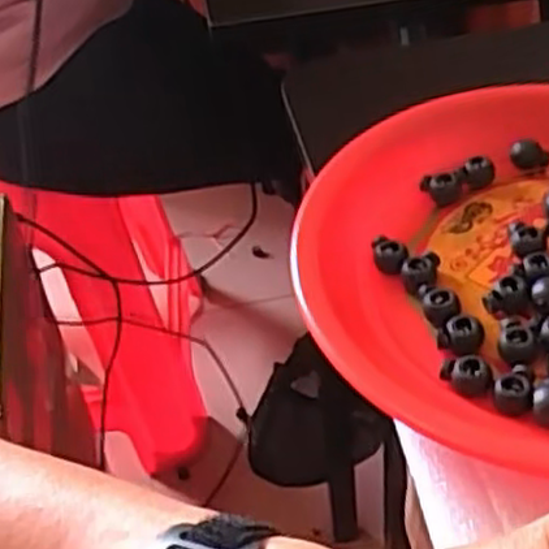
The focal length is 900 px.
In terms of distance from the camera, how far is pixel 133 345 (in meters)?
1.118

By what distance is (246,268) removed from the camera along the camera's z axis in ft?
5.112

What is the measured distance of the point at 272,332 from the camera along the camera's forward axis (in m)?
1.461

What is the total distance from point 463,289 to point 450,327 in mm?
34

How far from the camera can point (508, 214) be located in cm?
42.1

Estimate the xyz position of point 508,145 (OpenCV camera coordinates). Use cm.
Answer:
(11.8, -6.5, 44.7)

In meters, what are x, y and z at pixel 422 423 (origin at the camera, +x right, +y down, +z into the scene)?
(0.052, 0.052, 0.316)

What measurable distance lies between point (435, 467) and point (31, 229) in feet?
2.434

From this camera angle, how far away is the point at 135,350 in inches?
44.38

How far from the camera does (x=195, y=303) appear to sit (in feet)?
4.888

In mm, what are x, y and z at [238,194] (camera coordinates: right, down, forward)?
(-61, -140, 1571)

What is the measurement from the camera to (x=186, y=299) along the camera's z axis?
148.7cm

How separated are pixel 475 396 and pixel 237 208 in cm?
125.9

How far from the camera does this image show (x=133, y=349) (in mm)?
1125

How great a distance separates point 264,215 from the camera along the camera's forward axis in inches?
60.54
